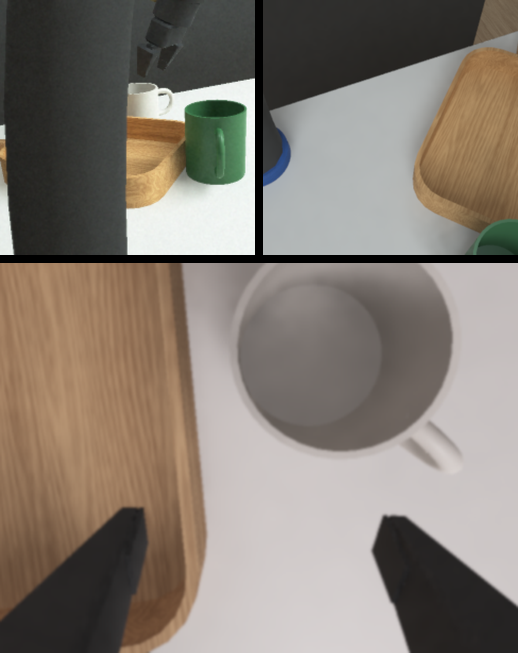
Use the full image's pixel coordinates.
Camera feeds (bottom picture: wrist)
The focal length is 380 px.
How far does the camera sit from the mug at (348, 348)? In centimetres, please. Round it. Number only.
21
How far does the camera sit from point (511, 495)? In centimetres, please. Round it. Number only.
24
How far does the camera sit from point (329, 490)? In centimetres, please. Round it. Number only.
23
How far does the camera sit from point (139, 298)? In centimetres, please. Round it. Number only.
20
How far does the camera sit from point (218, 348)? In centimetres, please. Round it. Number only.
21
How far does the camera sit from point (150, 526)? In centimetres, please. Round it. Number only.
23
